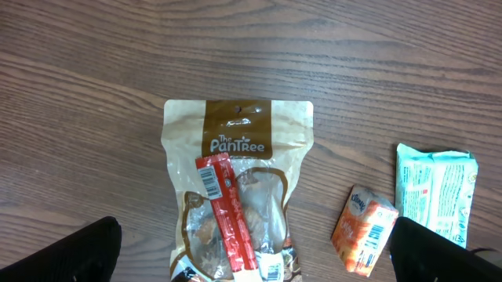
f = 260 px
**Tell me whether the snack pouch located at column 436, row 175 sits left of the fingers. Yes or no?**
No.

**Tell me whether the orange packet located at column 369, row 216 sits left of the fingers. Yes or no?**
No.

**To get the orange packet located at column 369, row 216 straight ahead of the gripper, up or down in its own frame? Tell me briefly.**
You'd move down.

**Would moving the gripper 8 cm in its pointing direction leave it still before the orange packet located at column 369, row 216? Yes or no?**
Yes.

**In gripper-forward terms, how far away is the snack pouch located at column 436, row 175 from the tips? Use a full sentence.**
The gripper's remaining advance to be level with the snack pouch located at column 436, row 175 is 5.8 in.

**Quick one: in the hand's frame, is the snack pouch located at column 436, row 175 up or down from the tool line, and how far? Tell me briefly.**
It's 2.9 in down.

